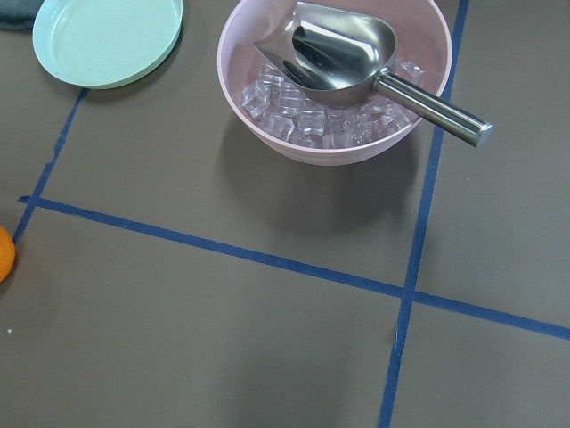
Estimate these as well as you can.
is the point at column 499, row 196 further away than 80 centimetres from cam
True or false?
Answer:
false
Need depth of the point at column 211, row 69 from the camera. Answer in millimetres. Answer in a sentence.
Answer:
Relative to the camera, the point at column 211, row 69 sits at a depth of 474 millimetres.
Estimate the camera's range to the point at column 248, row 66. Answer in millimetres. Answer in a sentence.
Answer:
The point at column 248, row 66 sits 400 millimetres from the camera.
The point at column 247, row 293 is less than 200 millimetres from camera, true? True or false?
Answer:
false
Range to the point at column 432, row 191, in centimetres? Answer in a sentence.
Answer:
The z-distance from the camera to the point at column 432, row 191 is 40 centimetres.
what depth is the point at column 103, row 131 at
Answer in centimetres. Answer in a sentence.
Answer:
The distance from the camera to the point at column 103, row 131 is 46 centimetres.
